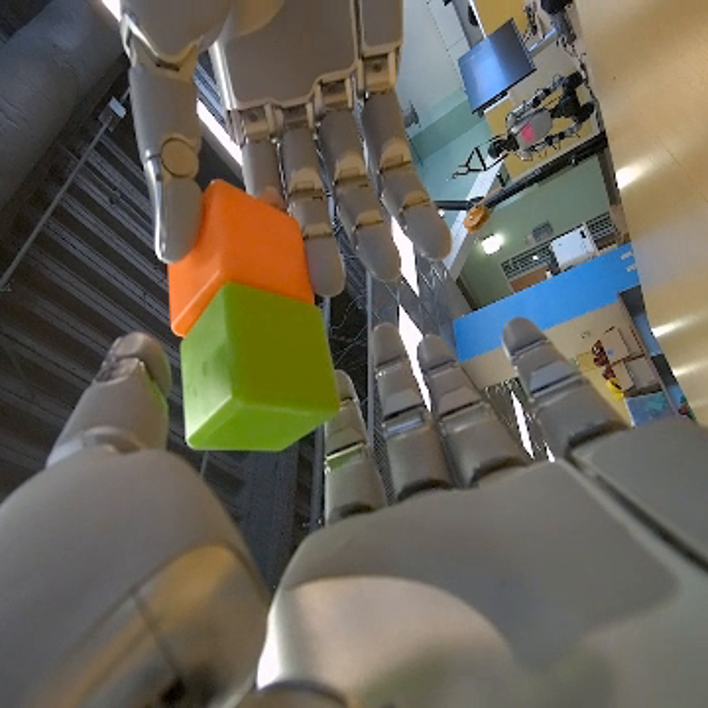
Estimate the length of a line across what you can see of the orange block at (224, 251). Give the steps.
Actual span ≈ 5.6 cm
Edge pixels: (170, 265), (300, 233)
Span in the image = sqrt((300 - 170)^2 + (265 - 233)^2) = 134 px
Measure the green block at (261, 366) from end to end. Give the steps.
Actual span ≈ 5.7 cm
Edge pixels: (181, 366), (331, 366)
Span in the image = 331 - 181 = 150 px
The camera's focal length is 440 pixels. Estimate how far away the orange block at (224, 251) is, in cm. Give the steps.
Distance = focal length * actual span / span in the image = 440 * 5.6 / 134 = 18.4 cm
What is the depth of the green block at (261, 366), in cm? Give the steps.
Distance = focal length * actual span / span in the image = 440 * 5.7 / 150 = 16.7 cm
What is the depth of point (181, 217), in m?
0.17
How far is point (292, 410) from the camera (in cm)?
15.5
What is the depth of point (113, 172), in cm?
323.3
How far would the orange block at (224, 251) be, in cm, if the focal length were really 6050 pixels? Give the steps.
Distance = focal length * actual span / span in the image = 6050 * 5.6 / 134 = 252.8 cm
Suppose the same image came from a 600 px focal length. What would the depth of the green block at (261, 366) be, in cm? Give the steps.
Distance = focal length * actual span / span in the image = 600 * 5.7 / 150 = 22.8 cm
